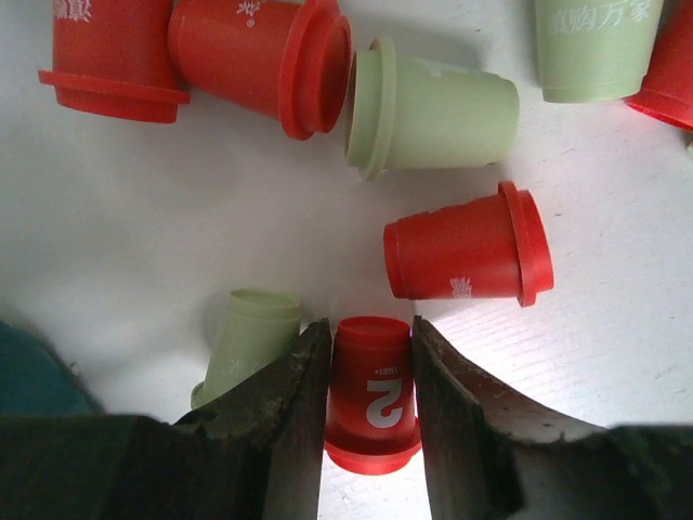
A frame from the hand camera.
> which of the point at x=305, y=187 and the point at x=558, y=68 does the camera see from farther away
point at x=305, y=187
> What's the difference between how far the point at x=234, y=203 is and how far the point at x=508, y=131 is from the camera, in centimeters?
3.2
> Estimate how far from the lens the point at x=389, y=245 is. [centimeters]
12.0
